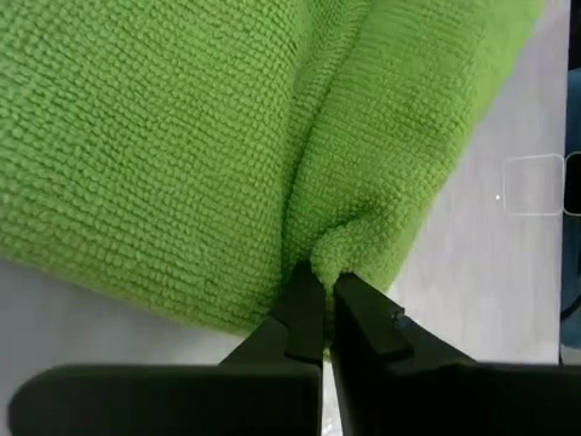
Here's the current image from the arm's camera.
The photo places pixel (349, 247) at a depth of 104 mm.
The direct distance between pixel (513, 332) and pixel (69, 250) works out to 227 mm.
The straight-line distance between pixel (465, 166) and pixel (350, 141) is 83 mm.
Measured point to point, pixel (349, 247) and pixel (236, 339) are 38 mm apart.
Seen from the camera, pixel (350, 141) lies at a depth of 114 mm.
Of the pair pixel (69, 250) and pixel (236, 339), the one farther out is pixel (236, 339).
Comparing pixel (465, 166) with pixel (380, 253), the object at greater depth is pixel (465, 166).
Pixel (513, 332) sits 217 mm from the camera.
